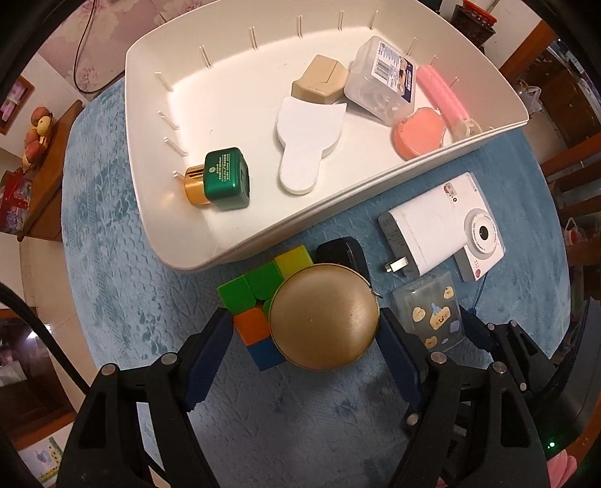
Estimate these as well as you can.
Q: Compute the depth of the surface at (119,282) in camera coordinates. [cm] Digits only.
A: 17.1
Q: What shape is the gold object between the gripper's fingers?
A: The gold object is round.
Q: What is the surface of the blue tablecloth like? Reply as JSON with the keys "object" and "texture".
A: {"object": "tablecloth", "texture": "raised, embossed-looking pattern"}
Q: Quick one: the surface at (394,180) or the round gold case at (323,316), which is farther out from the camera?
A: surface at (394,180)
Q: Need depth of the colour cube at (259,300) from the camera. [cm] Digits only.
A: 12.0
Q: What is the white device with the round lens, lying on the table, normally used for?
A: Taking photos
